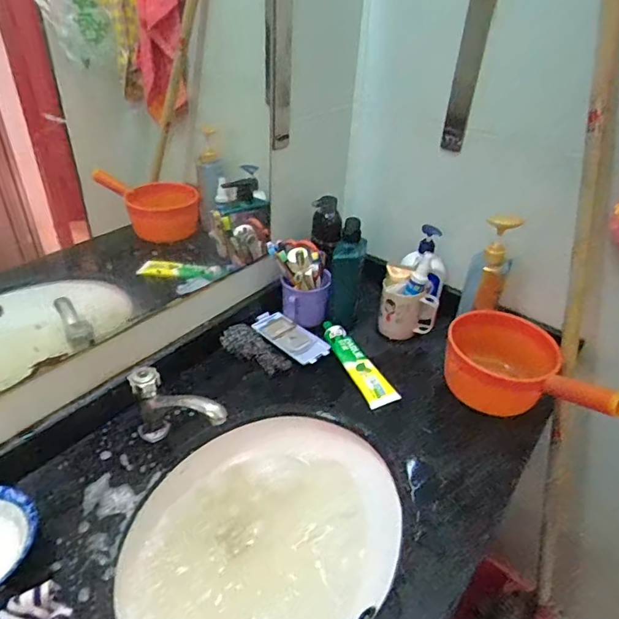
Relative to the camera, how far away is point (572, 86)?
0.696 meters

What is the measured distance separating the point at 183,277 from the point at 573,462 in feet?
2.664

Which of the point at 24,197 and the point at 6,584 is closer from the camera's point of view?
the point at 6,584

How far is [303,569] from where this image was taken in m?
0.642

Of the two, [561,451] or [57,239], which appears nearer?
[561,451]

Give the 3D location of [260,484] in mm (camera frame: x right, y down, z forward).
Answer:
(-76, 271, 748)

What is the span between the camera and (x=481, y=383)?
740 mm

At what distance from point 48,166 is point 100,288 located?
146.4cm

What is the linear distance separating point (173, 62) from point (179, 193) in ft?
0.937

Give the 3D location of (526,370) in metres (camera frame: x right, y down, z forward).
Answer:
(0.371, 0.104, 0.827)

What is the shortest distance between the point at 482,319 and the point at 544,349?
107 millimetres

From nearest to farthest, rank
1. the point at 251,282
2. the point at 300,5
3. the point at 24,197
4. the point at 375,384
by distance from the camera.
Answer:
the point at 375,384
the point at 300,5
the point at 251,282
the point at 24,197

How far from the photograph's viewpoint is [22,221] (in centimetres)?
212.0

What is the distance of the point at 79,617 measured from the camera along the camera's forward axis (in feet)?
1.676

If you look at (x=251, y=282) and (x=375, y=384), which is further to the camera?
(x=251, y=282)

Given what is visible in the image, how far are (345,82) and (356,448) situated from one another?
0.677 meters

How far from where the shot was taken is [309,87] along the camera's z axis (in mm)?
1015

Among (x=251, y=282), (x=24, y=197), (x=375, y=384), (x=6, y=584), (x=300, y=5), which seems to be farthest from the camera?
(x=24, y=197)

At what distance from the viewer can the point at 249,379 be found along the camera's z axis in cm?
82.8

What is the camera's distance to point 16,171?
80.24 inches

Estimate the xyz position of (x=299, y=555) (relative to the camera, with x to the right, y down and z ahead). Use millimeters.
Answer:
(-14, 337, 662)

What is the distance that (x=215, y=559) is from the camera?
2.091 feet

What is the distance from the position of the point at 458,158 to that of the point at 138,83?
31.31 inches
